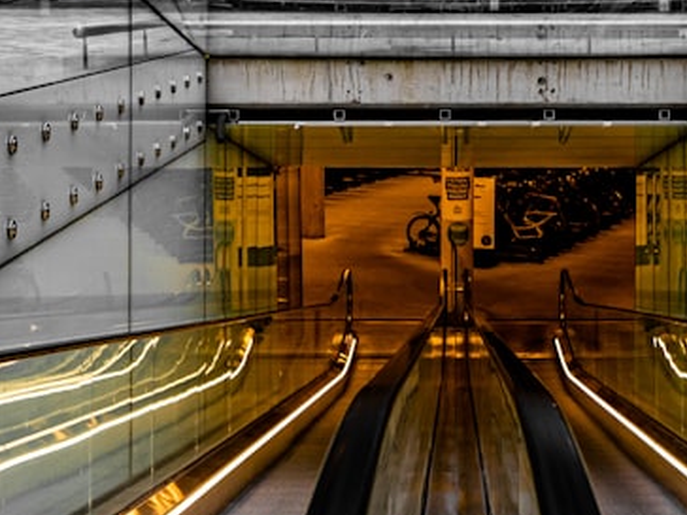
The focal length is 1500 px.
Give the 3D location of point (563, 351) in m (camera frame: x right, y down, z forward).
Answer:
(1.98, 0.85, 13.40)

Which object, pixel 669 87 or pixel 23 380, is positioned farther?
pixel 669 87

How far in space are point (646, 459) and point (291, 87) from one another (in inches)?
295

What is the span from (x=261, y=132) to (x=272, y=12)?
2495mm

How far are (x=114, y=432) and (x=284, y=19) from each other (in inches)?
357

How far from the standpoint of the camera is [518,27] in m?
14.5

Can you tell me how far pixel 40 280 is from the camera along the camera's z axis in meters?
7.10

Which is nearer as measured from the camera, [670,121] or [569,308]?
[670,121]

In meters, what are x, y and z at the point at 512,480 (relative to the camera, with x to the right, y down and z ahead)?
(0.68, 0.90, 6.03)

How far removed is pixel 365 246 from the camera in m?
30.5

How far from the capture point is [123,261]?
9.39 meters

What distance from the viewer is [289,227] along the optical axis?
23.1 meters

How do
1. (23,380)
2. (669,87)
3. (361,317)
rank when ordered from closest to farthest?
(23,380)
(669,87)
(361,317)

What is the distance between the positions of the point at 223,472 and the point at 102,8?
3.41 m

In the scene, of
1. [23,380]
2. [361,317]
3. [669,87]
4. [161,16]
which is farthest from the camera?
[361,317]

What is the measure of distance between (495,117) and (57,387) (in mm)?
9767

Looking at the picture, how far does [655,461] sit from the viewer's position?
24.2 ft

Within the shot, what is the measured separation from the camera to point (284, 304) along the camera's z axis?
21871 mm

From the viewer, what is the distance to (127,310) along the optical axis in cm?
952

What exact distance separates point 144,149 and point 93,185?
2.05 metres

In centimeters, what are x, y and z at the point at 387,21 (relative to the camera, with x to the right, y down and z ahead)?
(45, -234, 1490)

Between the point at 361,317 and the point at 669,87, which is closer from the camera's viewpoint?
the point at 669,87

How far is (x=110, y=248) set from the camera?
8.91 meters
